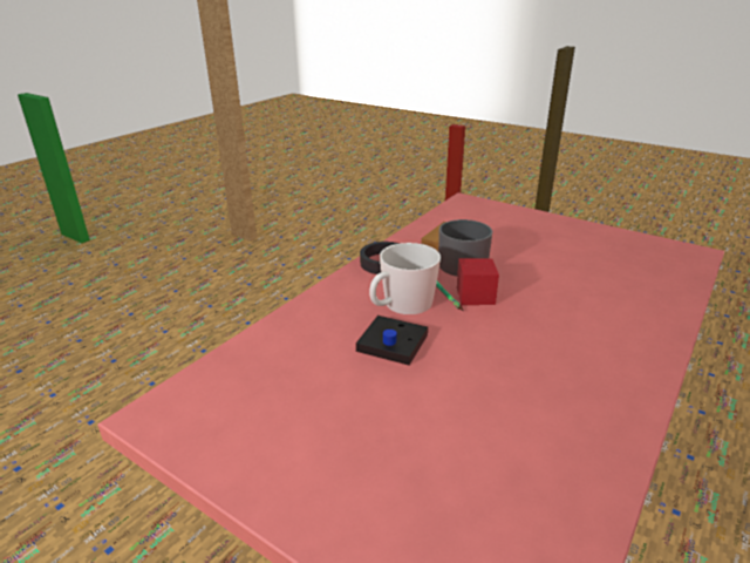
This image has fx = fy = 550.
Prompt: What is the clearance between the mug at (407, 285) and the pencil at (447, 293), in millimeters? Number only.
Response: 23

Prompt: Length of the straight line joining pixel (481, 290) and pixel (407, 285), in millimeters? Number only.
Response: 130

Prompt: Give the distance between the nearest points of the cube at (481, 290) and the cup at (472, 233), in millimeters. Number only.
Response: 35

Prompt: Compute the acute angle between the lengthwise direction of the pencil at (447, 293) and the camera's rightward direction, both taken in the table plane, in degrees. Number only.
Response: 69

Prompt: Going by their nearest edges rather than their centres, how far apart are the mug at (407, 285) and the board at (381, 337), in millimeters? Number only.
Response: 17

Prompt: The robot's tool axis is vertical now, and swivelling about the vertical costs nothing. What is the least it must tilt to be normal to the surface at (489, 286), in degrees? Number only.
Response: 90

